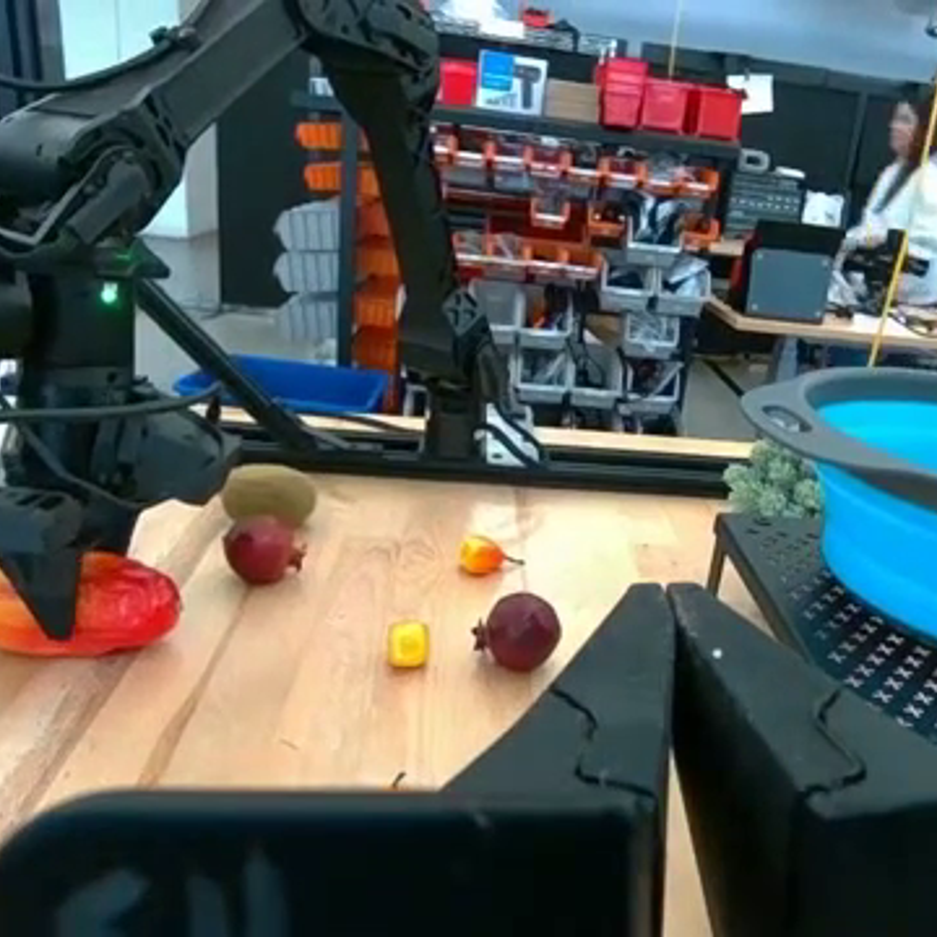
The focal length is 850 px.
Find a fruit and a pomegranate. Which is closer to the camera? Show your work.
Fruit: pixel (519, 633), depth ≈ 51.7 cm
Pomegranate: pixel (258, 542), depth ≈ 58.3 cm
Comparison: 51.7 < 58.3
Closer to the camera: fruit
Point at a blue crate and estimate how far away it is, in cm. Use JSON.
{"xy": [342, 391], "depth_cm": 256.1}
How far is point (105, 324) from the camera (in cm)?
43.8
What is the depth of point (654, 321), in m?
2.456
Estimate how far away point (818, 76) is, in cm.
471.9
